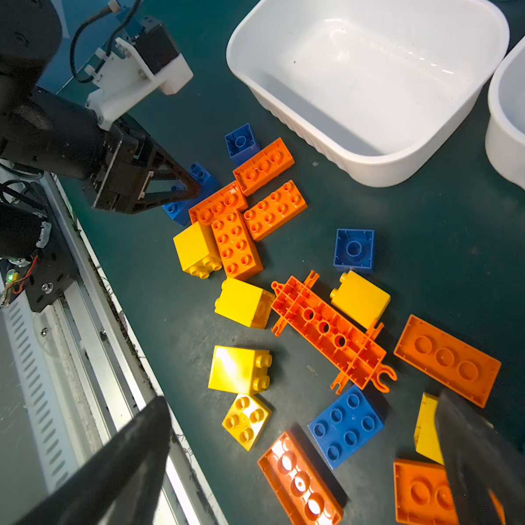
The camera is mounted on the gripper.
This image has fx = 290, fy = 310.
Which half of a mirrored copy of this photo contains the small blue brick at x=348, y=423, left or right?
a) right
b) left
b
Seen from the camera, does reaching the small blue brick at x=348, y=423 from its left put the hand between the small yellow square plastic brick at x=240, y=365 and the small blue brick at x=348, y=423?
a) no
b) yes
b
